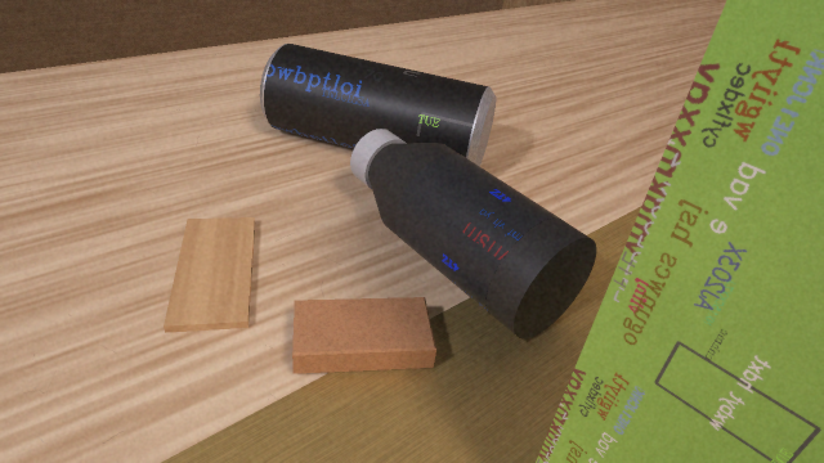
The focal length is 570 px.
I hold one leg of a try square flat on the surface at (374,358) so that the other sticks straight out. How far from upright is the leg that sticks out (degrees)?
88

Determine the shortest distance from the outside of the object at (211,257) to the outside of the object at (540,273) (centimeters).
5.4

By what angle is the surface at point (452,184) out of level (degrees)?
24

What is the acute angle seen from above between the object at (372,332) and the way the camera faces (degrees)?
78

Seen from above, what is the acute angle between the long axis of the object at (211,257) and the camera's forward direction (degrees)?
14

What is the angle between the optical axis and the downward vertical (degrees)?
53

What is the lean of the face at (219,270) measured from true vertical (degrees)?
90

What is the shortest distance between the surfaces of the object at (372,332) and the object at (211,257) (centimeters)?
1.9

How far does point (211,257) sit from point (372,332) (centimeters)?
8.9

